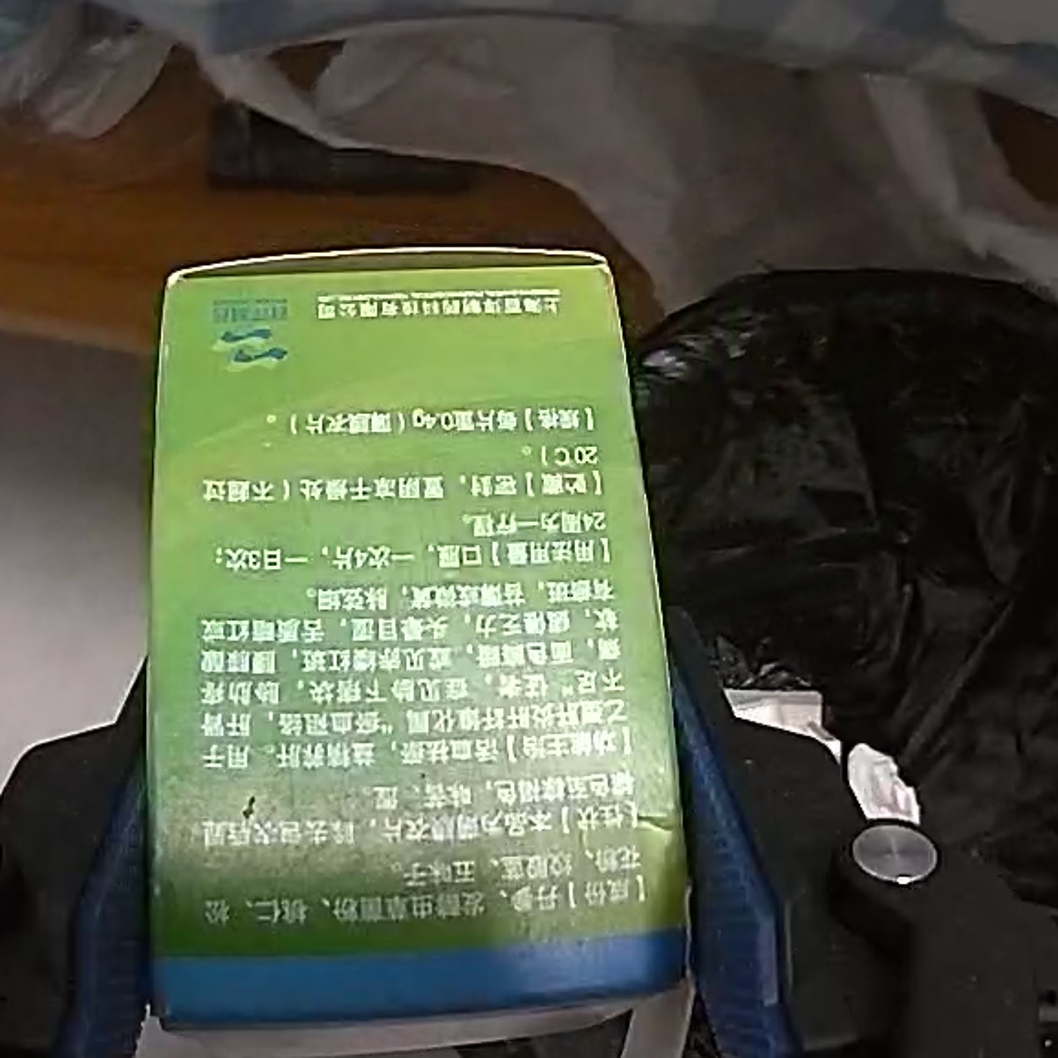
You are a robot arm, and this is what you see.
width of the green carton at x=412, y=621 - 4.6 cm
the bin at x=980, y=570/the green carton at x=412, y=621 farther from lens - the bin
